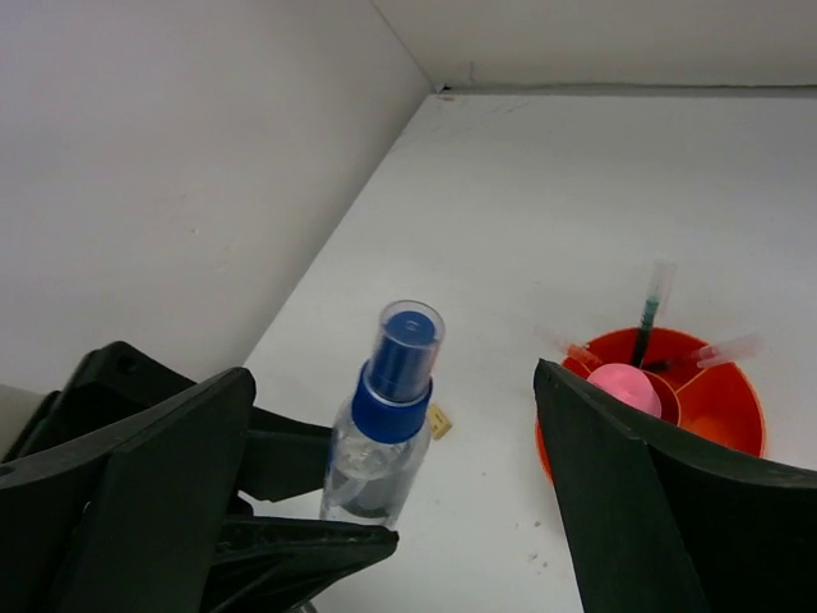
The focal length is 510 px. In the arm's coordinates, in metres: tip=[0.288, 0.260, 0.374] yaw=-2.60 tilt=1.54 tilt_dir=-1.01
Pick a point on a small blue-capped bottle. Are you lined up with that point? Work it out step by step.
Small blue-capped bottle: at (381, 434)
Where the gripper would land if lowered straight down: (393, 375)
Error right in the image ≈ -0.007 m
Error up in the image ≈ -0.016 m
Image right, in the arm's axes = (cos(yaw), sin(yaw)) = (cos(-2.60), sin(-2.60)) = (-0.857, -0.516)
Image up, in the arm's axes = (-sin(yaw), cos(yaw)) = (0.516, -0.857)
Move = error right * image right + error up * image up = -0.007 * (-0.857, -0.516) + (-0.016) * (0.516, -0.857) = (-0.002, 0.017) m
Target = tip + move = (0.288, 0.260) + (-0.002, 0.017) = (0.286, 0.277) m
Length of the move = sqrt((-0.002)^2 + 0.017^2) = 0.017 m
Lined up (within 0.02 m)? 0.017 < 0.02, so yes
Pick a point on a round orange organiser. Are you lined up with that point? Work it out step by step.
Round orange organiser: at (712, 402)
Where the gripper would land if lowered straight down: (393, 375)
Error right in the image ≈ 0.084 m
Error up in the image ≈ 0.095 m (measured in the arm's xy plane; from this camera angle, the point appears below the landing spot)
Image right, in the arm's axes = (cos(yaw), sin(yaw)) = (cos(-2.60), sin(-2.60)) = (-0.857, -0.516)
Image up, in the arm's axes = (-sin(yaw), cos(yaw)) = (0.516, -0.857)
Move = error right * image right + error up * image up = 0.084 * (-0.857, -0.516) + 0.095 * (0.516, -0.857) = (-0.023, -0.125) m
Target = tip + move = (0.288, 0.260) + (-0.023, -0.125) = (0.265, 0.135) m
Length of the move = sqrt((-0.023)^2 + (-0.125)^2) = 0.127 m
Lined up (within 0.02 m)? 0.127 >= 0.02, so no
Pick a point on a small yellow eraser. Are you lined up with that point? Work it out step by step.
Small yellow eraser: at (438, 420)
Where the gripper would land if lowered straight down: (393, 375)
Error right in the image ≈ -0.167 m (measured in the arm's xy plane; from this camera angle, the point appears right of the landing spot)
Error up in the image ≈ 0.161 m (measured in the arm's xy plane; from this camera angle, the point appears below the landing spot)
Image right, in the arm's axes = (cos(yaw), sin(yaw)) = (cos(-2.60), sin(-2.60)) = (-0.857, -0.516)
Image up, in the arm's axes = (-sin(yaw), cos(yaw)) = (0.516, -0.857)
Move = error right * image right + error up * image up = -0.167 * (-0.857, -0.516) + 0.161 * (0.516, -0.857) = (0.226, -0.052) m
Target = tip + move = (0.288, 0.260) + (0.226, -0.052) = (0.514, 0.208) m
Length of the move = sqrt(0.226^2 + (-0.052)^2) = 0.232 m
Lined up (within 0.02 m)? 0.232 >= 0.02, so no
